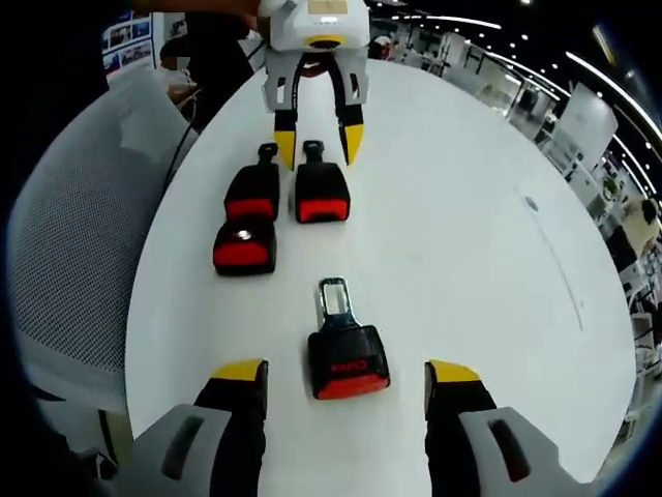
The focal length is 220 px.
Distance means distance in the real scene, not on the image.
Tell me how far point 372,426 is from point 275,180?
0.23 m

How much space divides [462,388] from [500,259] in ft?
0.71

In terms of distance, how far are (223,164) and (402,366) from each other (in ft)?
1.04

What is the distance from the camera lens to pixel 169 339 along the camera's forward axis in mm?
139

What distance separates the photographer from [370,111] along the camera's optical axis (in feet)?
1.28

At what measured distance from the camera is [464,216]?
245 mm

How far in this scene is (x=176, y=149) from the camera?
263 mm

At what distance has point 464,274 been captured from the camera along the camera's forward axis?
0.655 ft

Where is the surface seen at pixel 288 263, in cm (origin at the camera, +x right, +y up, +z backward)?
(-4.3, -0.6, -18.9)

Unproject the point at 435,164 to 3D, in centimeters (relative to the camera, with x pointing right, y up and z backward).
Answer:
(15.6, 14.7, -30.1)

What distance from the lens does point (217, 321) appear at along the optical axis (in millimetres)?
156

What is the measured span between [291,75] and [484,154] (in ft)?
1.41

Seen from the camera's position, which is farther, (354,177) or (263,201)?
(354,177)

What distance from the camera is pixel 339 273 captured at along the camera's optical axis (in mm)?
188

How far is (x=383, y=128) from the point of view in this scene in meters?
0.35

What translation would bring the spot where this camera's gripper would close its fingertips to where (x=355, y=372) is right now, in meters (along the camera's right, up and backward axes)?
(0.007, -0.009, 0.003)

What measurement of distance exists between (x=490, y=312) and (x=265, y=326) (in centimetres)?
21.4

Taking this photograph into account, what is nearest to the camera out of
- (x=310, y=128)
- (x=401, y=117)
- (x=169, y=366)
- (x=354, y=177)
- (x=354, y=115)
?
(x=169, y=366)

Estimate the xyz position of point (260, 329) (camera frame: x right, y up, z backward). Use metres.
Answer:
(-0.060, -0.057, -0.157)

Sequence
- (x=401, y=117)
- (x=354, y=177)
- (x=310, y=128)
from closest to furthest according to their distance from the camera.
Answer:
(x=354, y=177) < (x=310, y=128) < (x=401, y=117)

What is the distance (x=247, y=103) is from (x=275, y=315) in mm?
493

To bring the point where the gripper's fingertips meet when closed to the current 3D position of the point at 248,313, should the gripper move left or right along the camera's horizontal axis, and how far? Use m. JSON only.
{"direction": "left", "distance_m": 0.075}

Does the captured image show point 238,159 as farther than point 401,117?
No

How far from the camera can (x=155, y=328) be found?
14.1 cm

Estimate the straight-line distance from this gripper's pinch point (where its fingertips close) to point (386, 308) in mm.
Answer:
65

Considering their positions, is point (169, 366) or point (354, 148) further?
point (354, 148)

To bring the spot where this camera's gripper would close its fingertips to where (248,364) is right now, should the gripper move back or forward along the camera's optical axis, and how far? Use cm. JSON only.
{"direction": "back", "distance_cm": 3.7}
